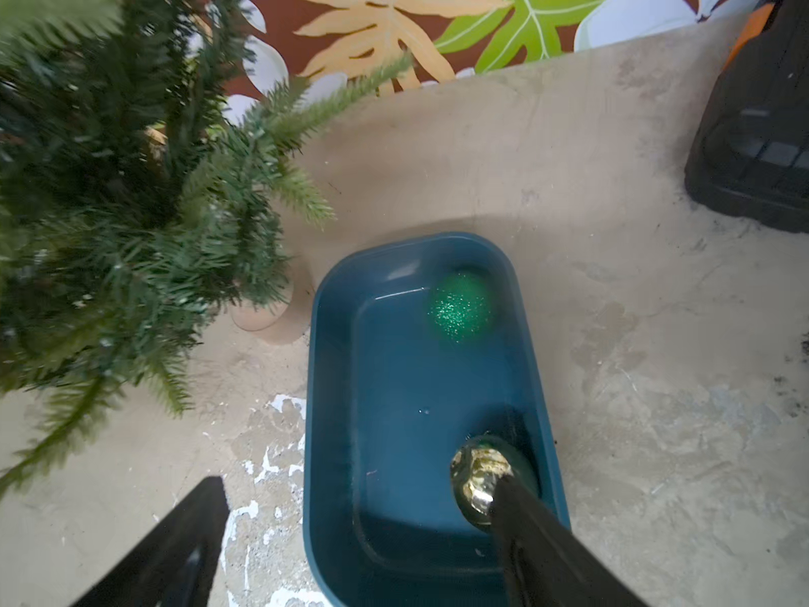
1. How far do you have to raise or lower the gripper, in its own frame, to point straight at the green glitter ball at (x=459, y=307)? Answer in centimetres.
Down by 3.9 centimetres
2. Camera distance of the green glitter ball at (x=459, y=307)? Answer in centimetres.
27.6 centimetres
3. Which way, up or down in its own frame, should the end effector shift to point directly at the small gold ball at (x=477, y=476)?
Down
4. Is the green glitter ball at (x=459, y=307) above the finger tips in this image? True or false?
True
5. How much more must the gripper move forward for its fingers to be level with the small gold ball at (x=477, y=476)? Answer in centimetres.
9.1 centimetres
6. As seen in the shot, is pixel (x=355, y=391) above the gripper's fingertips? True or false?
True
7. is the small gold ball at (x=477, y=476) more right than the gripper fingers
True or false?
True
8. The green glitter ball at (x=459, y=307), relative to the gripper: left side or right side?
Right
